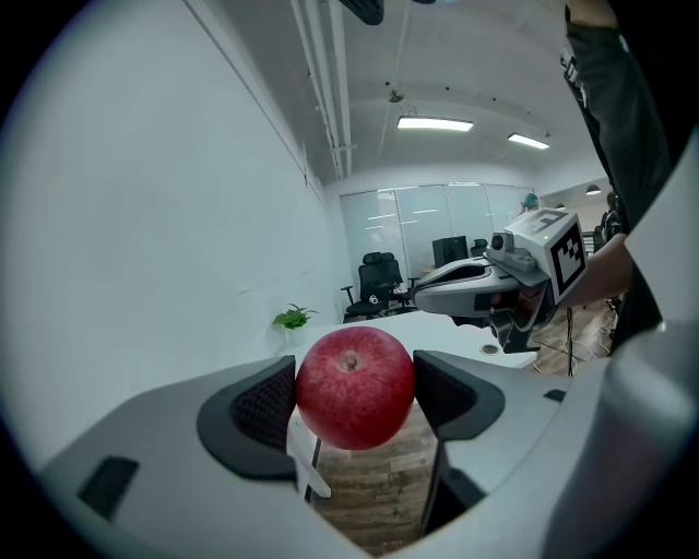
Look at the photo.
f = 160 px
Question: What's the camera depth reading for the point at (309, 266)?
Answer: Looking through the camera, the point at (309, 266) is about 1.459 metres away.

Question: What's the camera depth reading for the point at (341, 415)?
Answer: Looking through the camera, the point at (341, 415) is about 0.060 metres away.

Question: What's the camera depth reading for the point at (271, 165)?
Answer: Looking through the camera, the point at (271, 165) is about 0.876 metres away.

